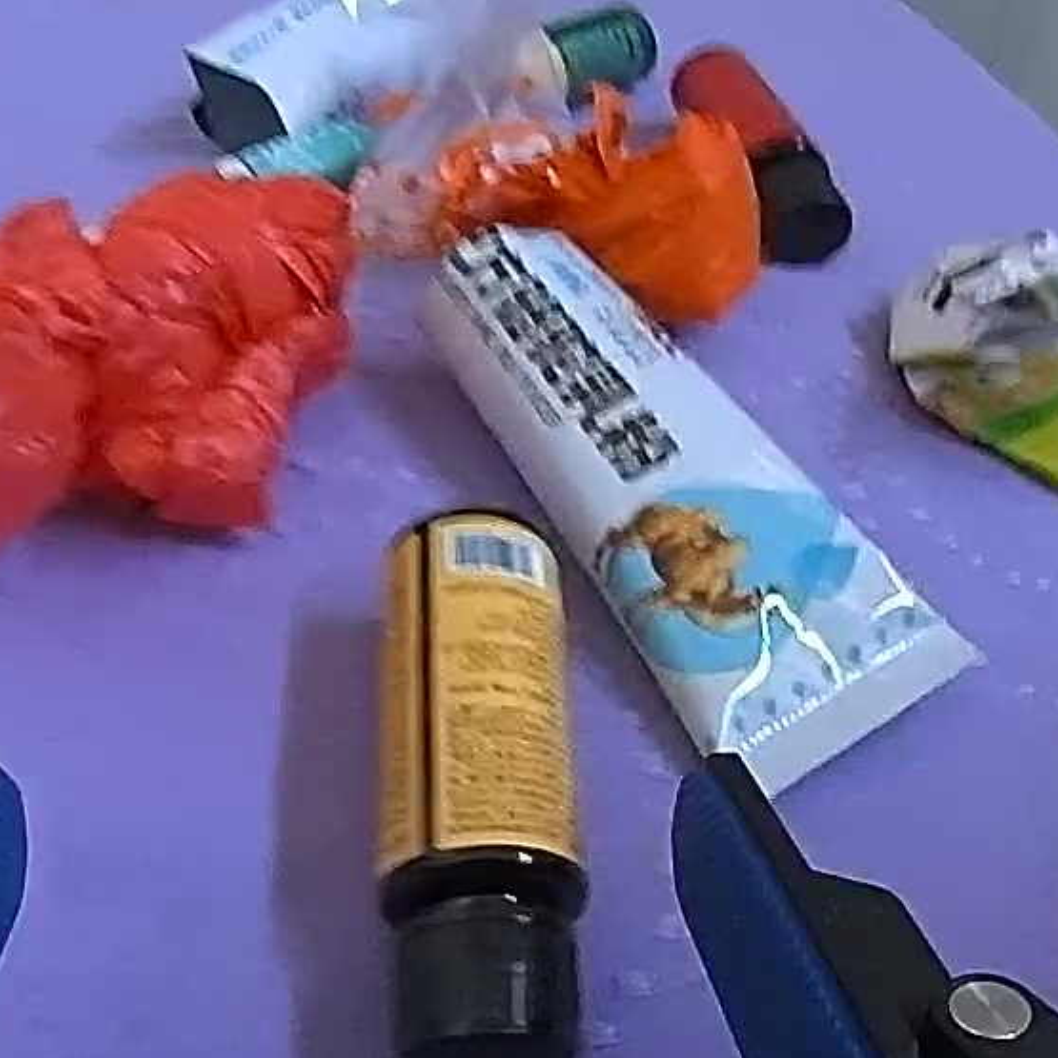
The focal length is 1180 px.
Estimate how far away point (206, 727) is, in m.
0.153
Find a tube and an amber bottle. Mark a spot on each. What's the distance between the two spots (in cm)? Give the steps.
Tube: pixel (685, 483), depth ≈ 16.1 cm
Amber bottle: pixel (475, 778), depth ≈ 12.3 cm
Gap in the image plane ≈ 4.6 cm
Depth gap = 16.1 − 12.3 = 3.8 cm
Distance = √(gap in the image plane² + depth gap²) = √(4.6² + 3.8²) = 6.0 cm
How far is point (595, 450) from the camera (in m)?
0.167
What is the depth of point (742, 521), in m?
0.157
